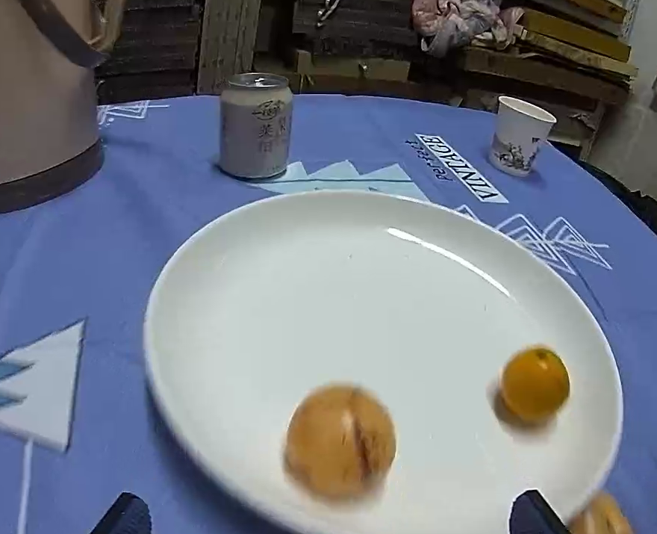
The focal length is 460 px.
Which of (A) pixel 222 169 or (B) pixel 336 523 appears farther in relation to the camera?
(A) pixel 222 169

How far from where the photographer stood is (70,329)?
244mm

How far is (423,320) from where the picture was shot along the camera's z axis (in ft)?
0.907

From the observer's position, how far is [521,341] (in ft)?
0.896

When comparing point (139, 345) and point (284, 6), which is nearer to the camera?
point (139, 345)

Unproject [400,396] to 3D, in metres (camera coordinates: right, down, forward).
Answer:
(0.037, 0.066, 0.226)

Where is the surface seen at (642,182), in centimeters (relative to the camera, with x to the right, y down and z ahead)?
(118.2, -39.2, 144.9)

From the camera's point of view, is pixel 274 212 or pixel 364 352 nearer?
pixel 364 352

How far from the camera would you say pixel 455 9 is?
1.222 meters

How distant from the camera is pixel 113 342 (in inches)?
9.45

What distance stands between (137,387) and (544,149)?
2.096ft

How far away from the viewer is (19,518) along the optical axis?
0.485 ft

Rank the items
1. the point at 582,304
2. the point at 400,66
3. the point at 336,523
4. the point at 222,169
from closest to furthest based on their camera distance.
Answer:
the point at 336,523
the point at 582,304
the point at 222,169
the point at 400,66

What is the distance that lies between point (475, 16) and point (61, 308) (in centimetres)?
141.6

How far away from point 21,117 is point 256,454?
0.352m

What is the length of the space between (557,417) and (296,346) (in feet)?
0.495

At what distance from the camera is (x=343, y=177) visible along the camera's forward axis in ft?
1.447

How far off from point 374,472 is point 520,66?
4.884 ft

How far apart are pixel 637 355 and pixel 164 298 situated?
0.328 m

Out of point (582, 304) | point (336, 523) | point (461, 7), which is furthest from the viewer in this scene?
point (461, 7)

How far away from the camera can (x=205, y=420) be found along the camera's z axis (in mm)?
182

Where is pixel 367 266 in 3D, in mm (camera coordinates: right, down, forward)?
(26, -1, 310)

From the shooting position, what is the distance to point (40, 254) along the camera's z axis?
0.302 meters
